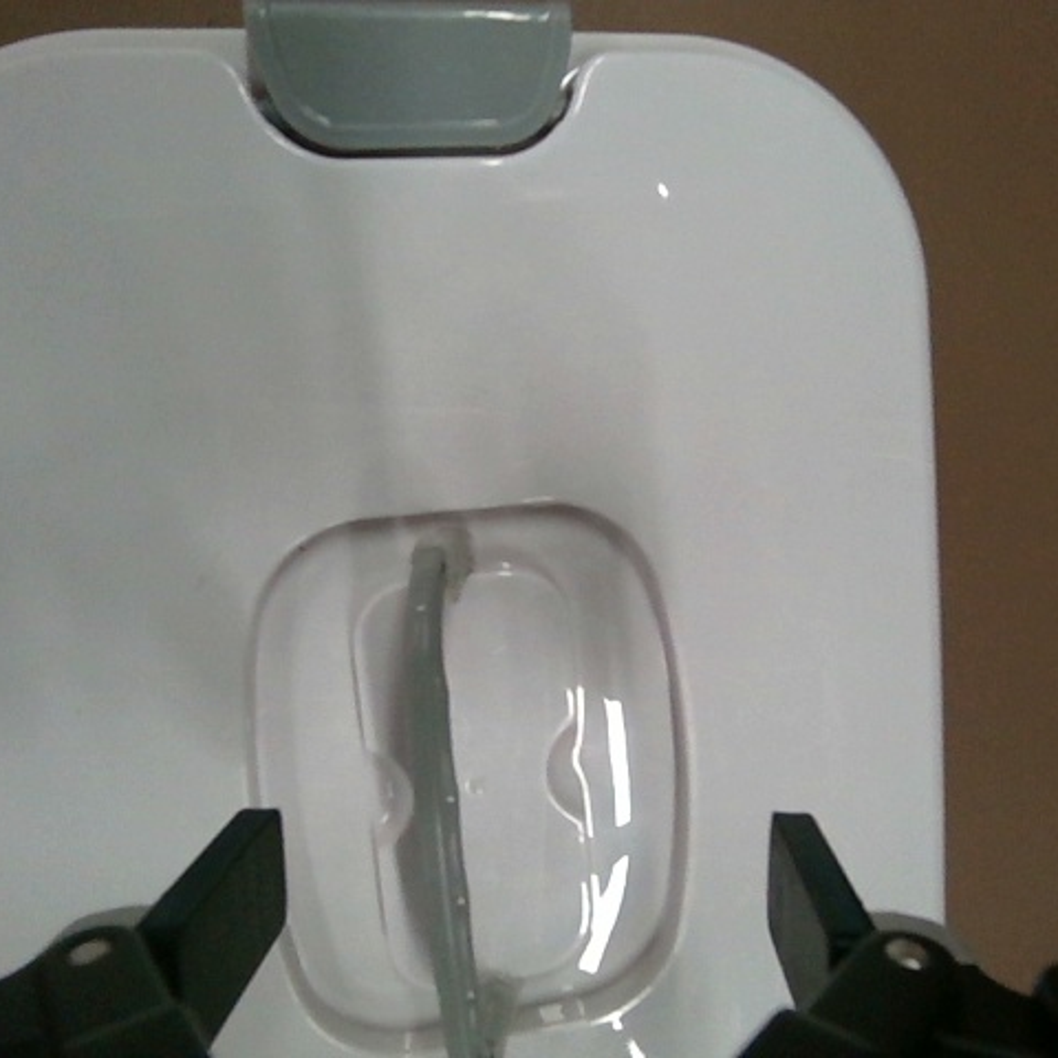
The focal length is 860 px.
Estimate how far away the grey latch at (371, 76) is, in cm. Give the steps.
Real size ≈ 6.2 cm
Opposite edges: (252, 76), (563, 76)
Size in pixels = 563 - 252 = 311 px
Distance = focal length · real size / size in pixels = 860 · 6.2 / 311 = 17.1 cm
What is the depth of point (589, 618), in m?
0.194
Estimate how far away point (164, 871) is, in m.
0.182
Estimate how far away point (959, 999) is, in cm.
9.9
